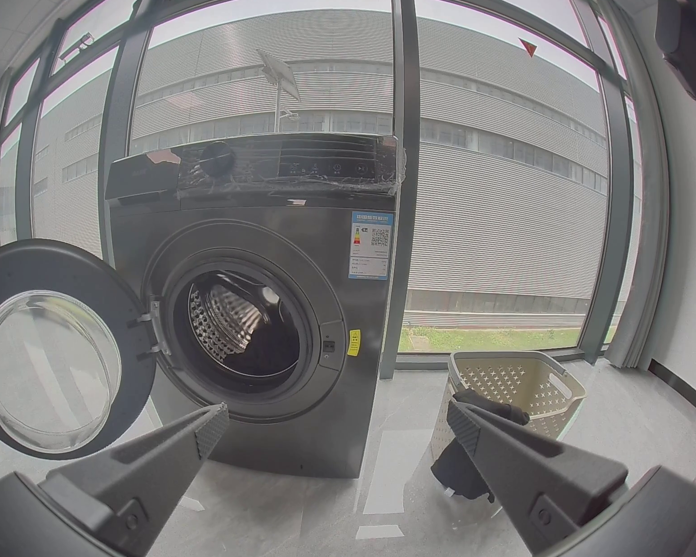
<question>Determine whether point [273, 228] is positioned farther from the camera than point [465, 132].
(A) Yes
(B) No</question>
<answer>(B)</answer>
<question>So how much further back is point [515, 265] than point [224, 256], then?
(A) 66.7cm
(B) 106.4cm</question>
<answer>(A)</answer>
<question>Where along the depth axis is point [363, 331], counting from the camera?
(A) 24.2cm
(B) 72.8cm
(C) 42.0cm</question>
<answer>(C)</answer>
